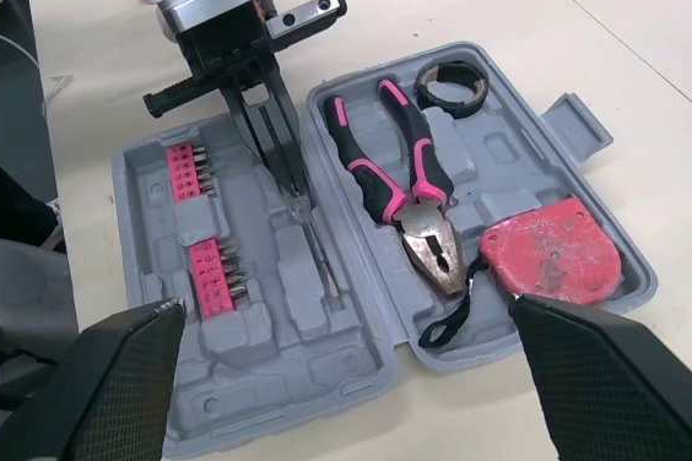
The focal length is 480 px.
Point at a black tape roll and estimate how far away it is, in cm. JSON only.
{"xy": [459, 71], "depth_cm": 31.4}
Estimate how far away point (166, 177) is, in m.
0.300
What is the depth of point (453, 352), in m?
0.221
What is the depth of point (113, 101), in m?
0.357
